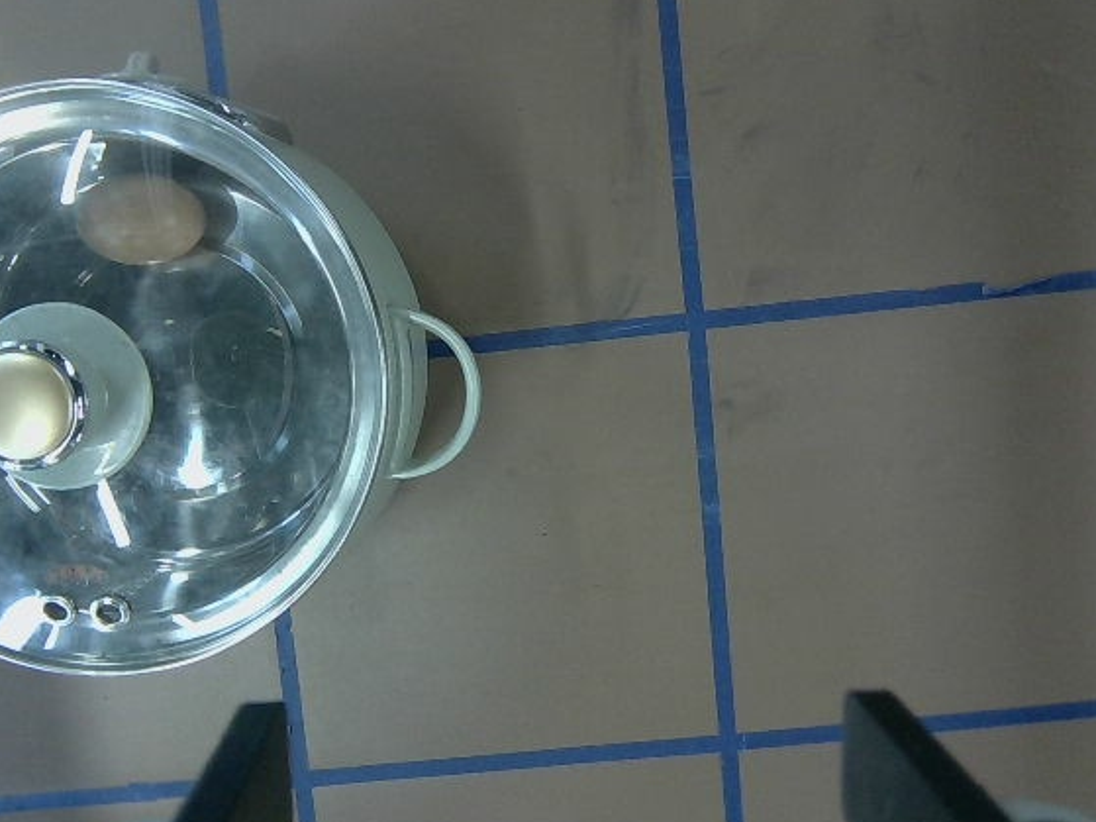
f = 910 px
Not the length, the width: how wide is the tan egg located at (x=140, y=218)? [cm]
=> 4.1 cm.
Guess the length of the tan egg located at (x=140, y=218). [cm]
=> 5.8 cm.
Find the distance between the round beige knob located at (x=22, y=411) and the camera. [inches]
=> 12.0 in.
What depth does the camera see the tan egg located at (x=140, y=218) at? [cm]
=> 41.7 cm.
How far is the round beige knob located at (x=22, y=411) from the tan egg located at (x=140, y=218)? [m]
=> 0.140 m.
